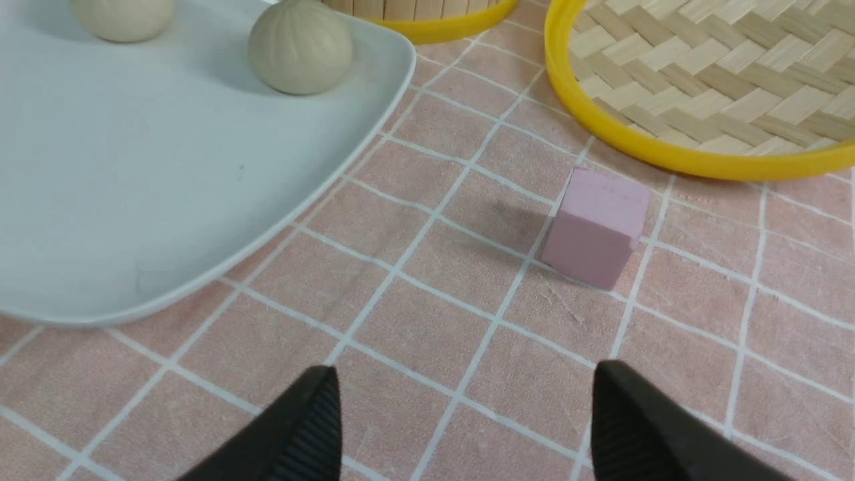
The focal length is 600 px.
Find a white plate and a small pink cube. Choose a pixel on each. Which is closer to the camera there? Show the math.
White plate: at (167, 161), depth ≈ 27.9 cm
Small pink cube: at (598, 224), depth ≈ 24.7 cm
Compare the depths: 24.7 < 27.9
Answer: small pink cube
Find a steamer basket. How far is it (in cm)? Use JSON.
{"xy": [708, 82], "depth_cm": 37.0}
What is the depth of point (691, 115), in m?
0.351
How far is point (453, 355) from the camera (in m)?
0.236
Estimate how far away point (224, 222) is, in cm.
25.9
